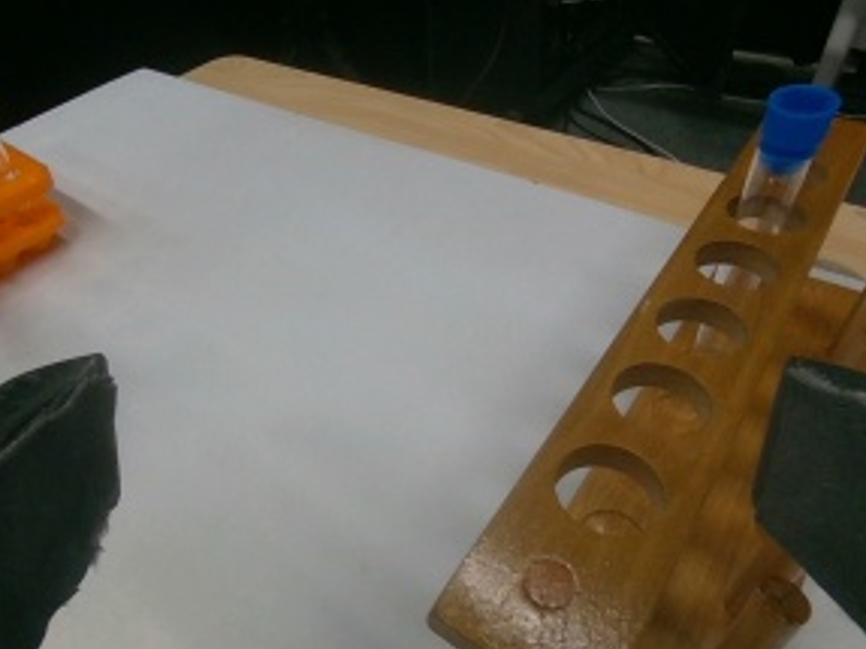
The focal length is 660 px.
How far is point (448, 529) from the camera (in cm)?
23.0
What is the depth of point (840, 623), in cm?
19.4
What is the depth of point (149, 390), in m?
0.297
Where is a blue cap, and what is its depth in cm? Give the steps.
Pixel: (801, 110)
Edge pixels: (766, 110), (823, 138)
Apparent size = √((823 - 766)² + (138 - 110)²) = 64 px
Physical size ≈ 1.6 cm
Depth = focal length × physical size / apparent size = 660 × 1.6 / 64 = 16.5 cm
